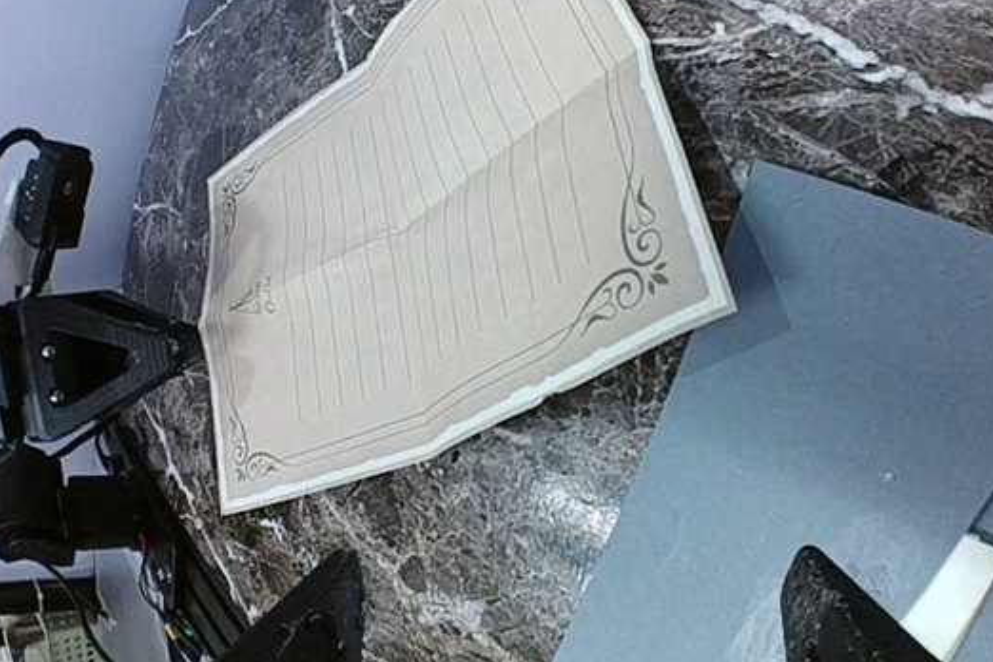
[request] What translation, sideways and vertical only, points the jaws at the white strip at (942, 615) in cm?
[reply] 9 centimetres to the right and 4 centimetres down.
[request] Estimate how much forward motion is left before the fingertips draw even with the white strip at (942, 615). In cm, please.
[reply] Roughly 1 centimetre.
